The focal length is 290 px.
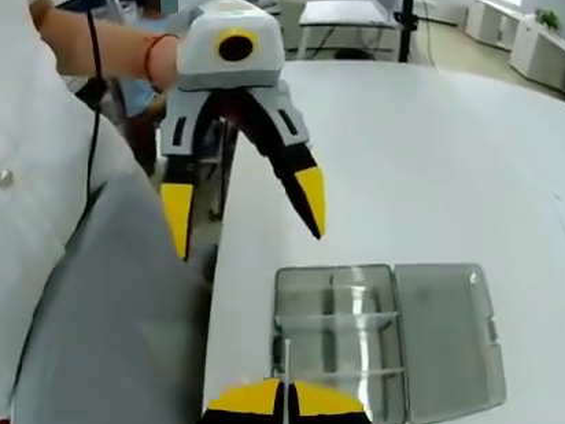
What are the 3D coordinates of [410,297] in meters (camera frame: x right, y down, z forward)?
(0.132, 0.084, 0.268)

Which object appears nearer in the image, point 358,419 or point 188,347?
point 358,419

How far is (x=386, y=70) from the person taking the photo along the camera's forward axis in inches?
25.66

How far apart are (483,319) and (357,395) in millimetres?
160

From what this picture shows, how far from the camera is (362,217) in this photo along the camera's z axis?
371 mm

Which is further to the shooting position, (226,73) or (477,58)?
(477,58)

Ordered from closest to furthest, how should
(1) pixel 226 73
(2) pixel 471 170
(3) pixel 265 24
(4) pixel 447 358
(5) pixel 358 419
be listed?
(5) pixel 358 419 → (3) pixel 265 24 → (1) pixel 226 73 → (4) pixel 447 358 → (2) pixel 471 170

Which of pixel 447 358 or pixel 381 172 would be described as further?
pixel 381 172

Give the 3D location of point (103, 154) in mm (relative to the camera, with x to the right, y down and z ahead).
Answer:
(-174, -62, 244)

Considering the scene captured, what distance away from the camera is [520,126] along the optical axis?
499mm

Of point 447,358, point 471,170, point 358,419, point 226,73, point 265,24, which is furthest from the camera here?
point 471,170

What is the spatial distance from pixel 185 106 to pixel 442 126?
1.601 ft

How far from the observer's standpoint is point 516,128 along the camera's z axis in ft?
1.621

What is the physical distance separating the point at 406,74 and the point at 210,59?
2.095ft

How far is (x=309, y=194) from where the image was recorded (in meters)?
0.201

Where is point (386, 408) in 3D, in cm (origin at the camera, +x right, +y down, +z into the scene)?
(10.2, 18.7, 22.2)

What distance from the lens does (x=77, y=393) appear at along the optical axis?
0.166 meters

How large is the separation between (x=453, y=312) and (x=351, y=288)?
0.118 m

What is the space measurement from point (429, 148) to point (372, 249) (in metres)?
0.240

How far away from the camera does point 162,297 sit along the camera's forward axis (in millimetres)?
283

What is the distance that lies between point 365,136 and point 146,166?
0.965 meters

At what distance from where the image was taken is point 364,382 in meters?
0.244

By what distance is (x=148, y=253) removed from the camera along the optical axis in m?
0.280
